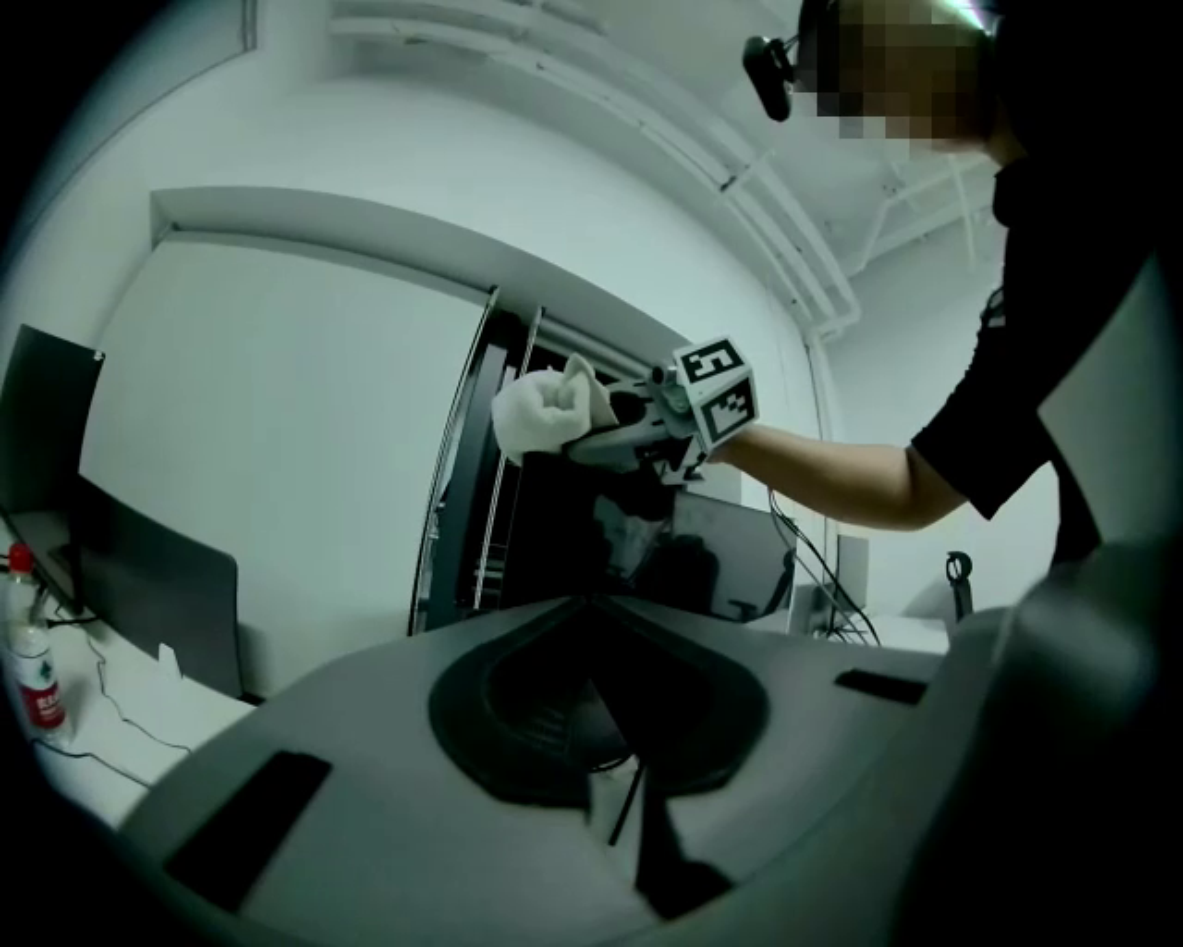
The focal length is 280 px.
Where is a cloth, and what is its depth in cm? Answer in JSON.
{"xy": [538, 407], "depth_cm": 22.5}
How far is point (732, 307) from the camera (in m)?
1.060
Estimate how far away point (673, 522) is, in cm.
32.9
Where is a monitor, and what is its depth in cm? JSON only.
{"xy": [736, 552], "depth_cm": 39.1}
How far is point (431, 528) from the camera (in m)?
0.562
